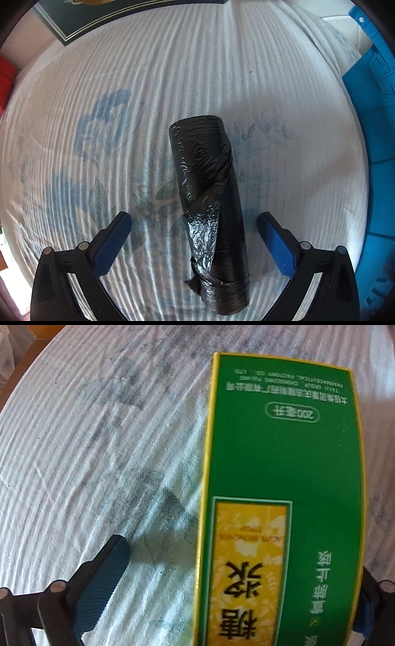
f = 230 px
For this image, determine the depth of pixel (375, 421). 10.0 centimeters
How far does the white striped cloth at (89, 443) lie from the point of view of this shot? 11.4 centimeters
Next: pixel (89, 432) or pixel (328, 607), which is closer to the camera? pixel (328, 607)
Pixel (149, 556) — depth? 10.2 centimeters
